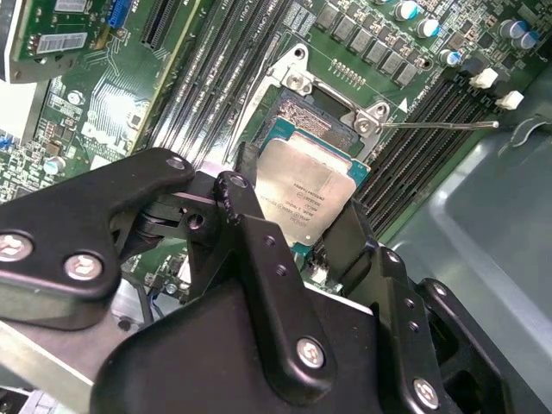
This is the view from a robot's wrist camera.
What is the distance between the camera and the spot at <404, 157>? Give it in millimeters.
about 206 millimeters
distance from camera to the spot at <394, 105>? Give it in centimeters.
about 19 centimeters
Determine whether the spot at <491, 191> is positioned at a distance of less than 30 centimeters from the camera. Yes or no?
yes
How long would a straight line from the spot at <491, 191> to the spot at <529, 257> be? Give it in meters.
about 0.05 meters
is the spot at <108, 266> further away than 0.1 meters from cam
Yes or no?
no
